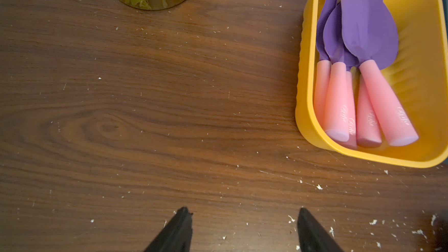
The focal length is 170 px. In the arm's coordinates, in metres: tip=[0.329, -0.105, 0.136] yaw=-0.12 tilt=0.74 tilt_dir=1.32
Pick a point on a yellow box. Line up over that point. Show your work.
Yellow box: pixel (305, 105)
Where the gripper would land: (229, 178)
Offset right in the image ≈ 0.075 m
Offset up in the image ≈ 0.072 m
Image right, in the arm's axes = (cos(yaw), sin(yaw)) = (cos(-0.12), sin(-0.12)) = (0.993, -0.120)
Image up, in the arm's axes = (-sin(yaw), cos(yaw)) = (0.120, 0.993)
Move = offset right × image right + offset up × image up = 0.075 × (0.993, -0.120) + 0.072 × (0.120, 0.993) = (0.083, 0.062) m
Goal = tip + move = (0.329, -0.105) + (0.083, 0.062) = (0.412, -0.043) m
Distance to move = √(0.083² + 0.062²) = 0.104 m
Lined up to begin with (within 0.02 m)? 0.104 ≥ 0.02, so no
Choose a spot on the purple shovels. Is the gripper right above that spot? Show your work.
Purple shovels: pixel (368, 27)
Where the gripper would land: (229, 178)
Offset right in the image ≈ 0.185 m
Offset up in the image ≈ 0.185 m
Image right, in the arm's axes = (cos(yaw), sin(yaw)) = (cos(-0.12), sin(-0.12)) = (0.993, -0.120)
Image up, in the arm's axes = (-sin(yaw), cos(yaw)) = (0.120, 0.993)
Move = offset right × image right + offset up × image up = 0.185 × (0.993, -0.120) + 0.185 × (0.120, 0.993) = (0.206, 0.162) m
Goal = tip + move = (0.329, -0.105) + (0.206, 0.162) = (0.535, 0.057) m
Distance to move = √(0.206² + 0.162²) = 0.262 m
Lined up (within 0.02 m)? 0.262 ≥ 0.02, so no
